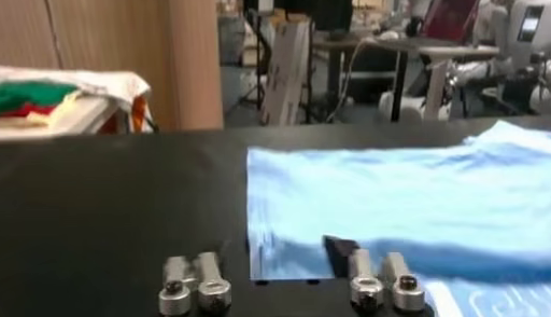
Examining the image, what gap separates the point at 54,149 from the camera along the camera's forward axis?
1.577 feet

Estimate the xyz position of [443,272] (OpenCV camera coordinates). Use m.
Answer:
(0.128, 0.086, 0.269)

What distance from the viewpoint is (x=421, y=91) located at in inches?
121.15

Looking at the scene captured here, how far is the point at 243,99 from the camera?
3874 millimetres

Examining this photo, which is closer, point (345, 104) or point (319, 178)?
point (319, 178)

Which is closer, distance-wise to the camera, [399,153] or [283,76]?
[399,153]

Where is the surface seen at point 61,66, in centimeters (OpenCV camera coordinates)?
(-92.7, -39.8, 150.4)

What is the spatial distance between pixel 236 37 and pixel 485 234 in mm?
5918

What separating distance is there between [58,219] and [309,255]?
239 mm

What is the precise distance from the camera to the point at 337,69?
225.9cm

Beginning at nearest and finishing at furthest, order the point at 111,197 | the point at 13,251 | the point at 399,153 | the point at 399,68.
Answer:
1. the point at 13,251
2. the point at 111,197
3. the point at 399,153
4. the point at 399,68

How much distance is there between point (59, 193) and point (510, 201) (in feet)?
1.55

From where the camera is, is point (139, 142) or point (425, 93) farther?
point (425, 93)

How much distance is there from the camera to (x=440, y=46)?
1.60 metres

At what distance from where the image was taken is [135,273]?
26.6 cm

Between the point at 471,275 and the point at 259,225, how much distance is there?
0.17m

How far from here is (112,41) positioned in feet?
5.22

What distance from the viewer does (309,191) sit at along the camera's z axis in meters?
0.38

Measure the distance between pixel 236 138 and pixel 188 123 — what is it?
135.8 centimetres

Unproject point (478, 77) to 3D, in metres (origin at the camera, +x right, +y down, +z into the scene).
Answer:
(1.134, -0.453, 1.999)

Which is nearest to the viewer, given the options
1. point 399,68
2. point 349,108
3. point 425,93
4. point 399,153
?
point 399,153

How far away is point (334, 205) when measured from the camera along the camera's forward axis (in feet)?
1.17

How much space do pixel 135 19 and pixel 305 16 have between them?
109.0 cm
